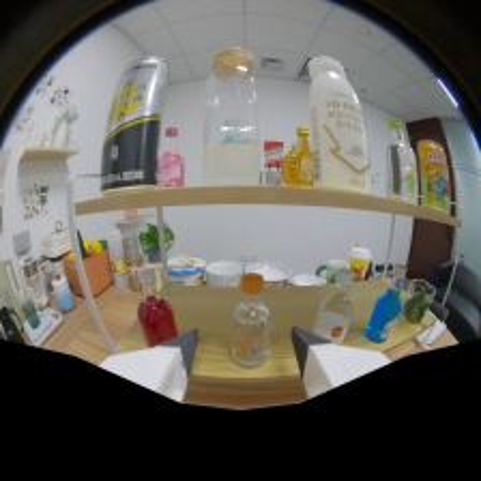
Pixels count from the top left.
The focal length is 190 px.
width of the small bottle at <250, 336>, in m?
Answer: To grasp the small bottle at <250, 336>, the gripper must open about 0.03 m.
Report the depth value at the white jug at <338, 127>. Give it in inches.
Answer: The camera is separated from the white jug at <338, 127> by 4 in.
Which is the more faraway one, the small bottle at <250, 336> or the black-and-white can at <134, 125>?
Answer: Comparing the black-and-white can at <134, 125> and the small bottle at <250, 336>, the more distant object is the small bottle.
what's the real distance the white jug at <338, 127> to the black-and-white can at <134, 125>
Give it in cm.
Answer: The direct distance between the white jug at <338, 127> and the black-and-white can at <134, 125> works out to 16 cm.
